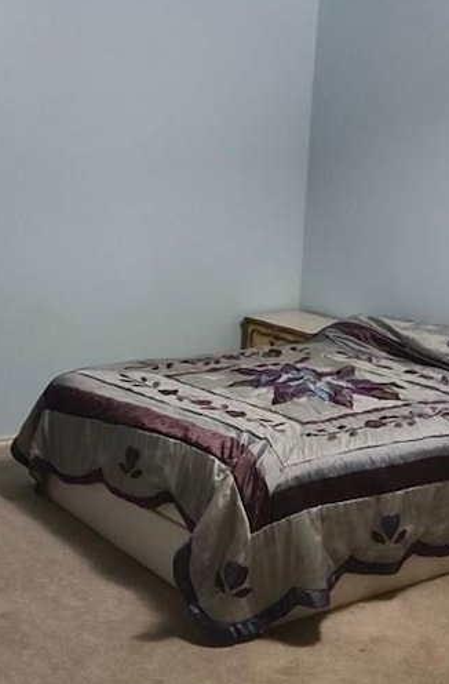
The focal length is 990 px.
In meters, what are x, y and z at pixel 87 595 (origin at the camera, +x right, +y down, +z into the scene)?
(-0.42, 0.79, 3.10)

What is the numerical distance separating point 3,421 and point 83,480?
122 centimetres

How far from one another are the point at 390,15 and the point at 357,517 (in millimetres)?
2732

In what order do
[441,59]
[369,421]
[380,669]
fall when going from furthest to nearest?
[441,59], [369,421], [380,669]

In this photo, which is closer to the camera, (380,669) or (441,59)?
(380,669)

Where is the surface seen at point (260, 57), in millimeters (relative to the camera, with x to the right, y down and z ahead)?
(185, -1412, 5000)

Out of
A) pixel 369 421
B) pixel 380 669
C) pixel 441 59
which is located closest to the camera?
pixel 380 669

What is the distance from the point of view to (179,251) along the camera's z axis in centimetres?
493

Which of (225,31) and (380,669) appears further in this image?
(225,31)

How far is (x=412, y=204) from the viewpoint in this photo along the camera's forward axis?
466cm

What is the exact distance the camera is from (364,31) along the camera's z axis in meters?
4.87

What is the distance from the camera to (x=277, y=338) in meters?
4.94

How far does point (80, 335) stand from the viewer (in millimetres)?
4735

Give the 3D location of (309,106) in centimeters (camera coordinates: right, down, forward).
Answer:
(44, -122, 521)

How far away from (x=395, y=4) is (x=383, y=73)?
31 centimetres

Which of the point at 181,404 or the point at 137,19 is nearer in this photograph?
the point at 181,404

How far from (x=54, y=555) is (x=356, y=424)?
1.11 meters

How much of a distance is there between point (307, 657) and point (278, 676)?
5.4 inches

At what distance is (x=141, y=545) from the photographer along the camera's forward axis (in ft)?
10.8

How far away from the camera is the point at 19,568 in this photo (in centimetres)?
329

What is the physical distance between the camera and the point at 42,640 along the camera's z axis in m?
2.82

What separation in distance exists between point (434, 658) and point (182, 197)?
2.77 m

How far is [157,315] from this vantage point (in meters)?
4.96
